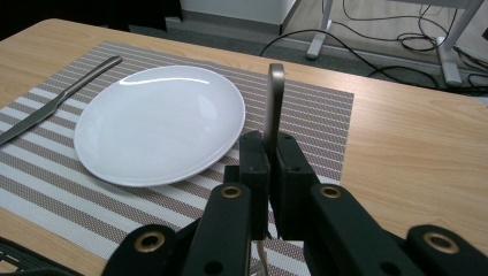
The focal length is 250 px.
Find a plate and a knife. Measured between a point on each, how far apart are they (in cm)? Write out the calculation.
Plate: at (161, 123), depth ≈ 31.3 cm
Knife: at (58, 100), depth ≈ 34.6 cm
Difference across the image ≈ 16.0 cm
Depth difference = 34.6 − 31.3 = 3.3 cm
Distance = √(difference across the image² + depth difference²) = √(16.0² + 3.3²) = 16.3 cm
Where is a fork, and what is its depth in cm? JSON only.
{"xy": [275, 100], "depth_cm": 8.2}
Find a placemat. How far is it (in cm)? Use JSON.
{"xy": [322, 108], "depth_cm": 32.9}
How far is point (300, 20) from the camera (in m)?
1.79
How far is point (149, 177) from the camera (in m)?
0.25
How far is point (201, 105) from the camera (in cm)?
33.2
